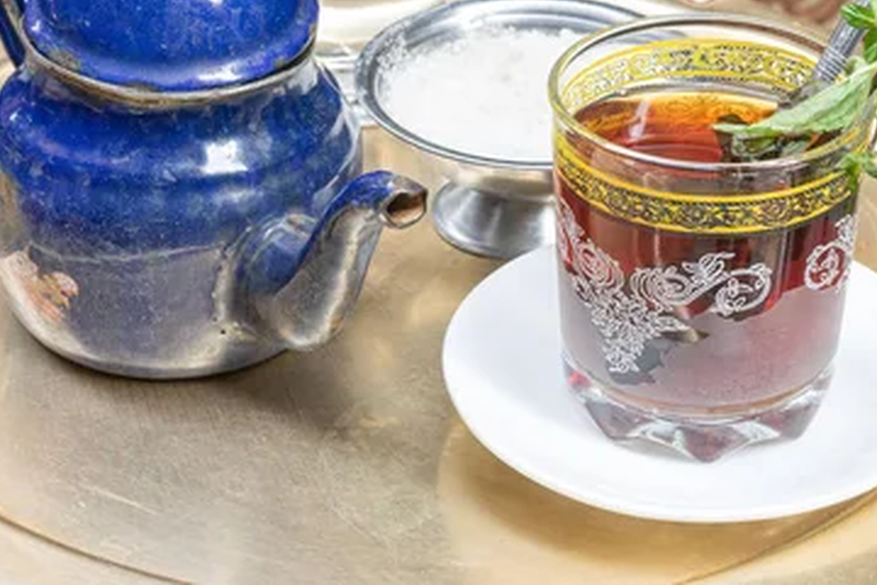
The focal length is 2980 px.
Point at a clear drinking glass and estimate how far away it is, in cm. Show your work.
Location: (697, 237)
Edges: (673, 18), (717, 457)
Apparent size = √((717 - 673)² + (457 - 18)²) = 441 px
Real size ≈ 10.7 cm
Distance from the camera = focal length × real size / apparent size = 2980 × 10.7 / 441 = 72.3 cm
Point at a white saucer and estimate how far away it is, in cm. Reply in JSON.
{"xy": [678, 488], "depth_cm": 72.6}
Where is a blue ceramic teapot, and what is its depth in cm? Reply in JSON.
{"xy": [166, 142], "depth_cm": 73.8}
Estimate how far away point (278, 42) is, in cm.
73.3
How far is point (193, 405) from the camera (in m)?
0.770
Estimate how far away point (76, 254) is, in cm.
74.5
